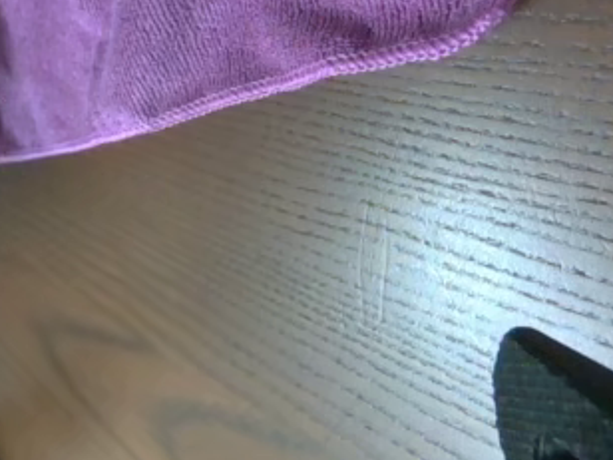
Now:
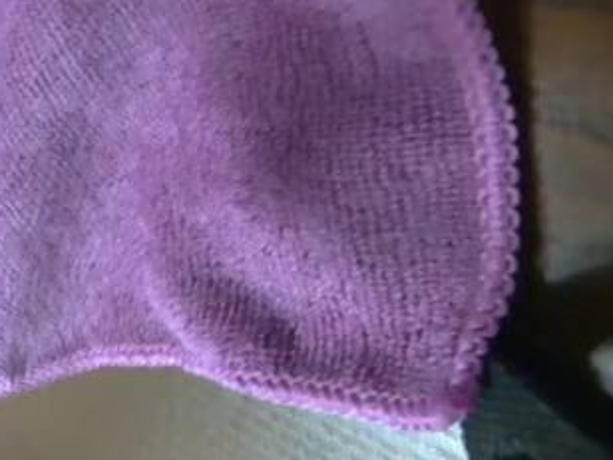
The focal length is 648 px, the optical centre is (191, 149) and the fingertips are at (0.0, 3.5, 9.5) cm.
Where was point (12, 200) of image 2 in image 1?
out of view
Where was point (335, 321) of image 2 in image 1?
[400, 13]
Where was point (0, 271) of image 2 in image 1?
[151, 21]
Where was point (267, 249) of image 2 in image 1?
out of view
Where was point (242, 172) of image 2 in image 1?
out of view
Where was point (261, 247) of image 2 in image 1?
out of view
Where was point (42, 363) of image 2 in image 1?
[171, 108]
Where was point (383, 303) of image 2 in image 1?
out of view
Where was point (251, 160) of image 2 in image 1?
out of view
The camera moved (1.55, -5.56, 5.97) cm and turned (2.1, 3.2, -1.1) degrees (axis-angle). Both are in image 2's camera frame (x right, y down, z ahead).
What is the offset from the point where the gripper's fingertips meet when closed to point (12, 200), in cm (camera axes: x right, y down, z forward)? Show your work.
In image 1: out of view, so can't triangulate
Estimated depth ≈ 14.6 cm
Right of the camera = (x - centre x) × depth / focal length = (12 - 191) × 14.6 / 648 = -4.0 cm
Down from the camera = (y - centre y) × depth / focal length = (200 - 149) × 14.6 / 648 = 1.1 cm
Offset = (right, down, depth) - fingertips = (-4.0, 1.1, 14.6) - (0.0, 3.5, 9.5) = (-4.0, -2.4, 5.1) cm
Would the fingertips close on that exact spot? no
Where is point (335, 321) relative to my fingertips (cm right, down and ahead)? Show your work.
In image 1: (400, 13)
Lens distortion: small
Corrected for the turn = (400, 13) rotated by (-2.1, -3.2, 1.1) degrees = (362, 43)
Disparity in y = 43 - 321 = -278 px
Pixels from centre = 43 - 149 = -106 px
Depth = (focal length × move down - pixels from centre × move ahead) / disparity = (648 × (-5.56) - (-106) × 5.97) / (-278) = (-3602.88 - (-632.82)) / (-278) = -2970.06 / (-278) = 10.7 cm
Right of the camera = (x - centre x) × depth / focal length = (335 - 191) × 10.7 / 648 = 2.4 cm
Down from the camera = (y - centre y) × depth / focal length = (321 - 149) × 10.7 / 648 = 2.8 cm
Offset = (right, down, depth) - fingertips = (2.4, 2.8, 10.7) - (0.0, 3.5, 9.5) = (2.4, -0.7, 1.2) cm
Would the fingertips close on that exact spot? maybe
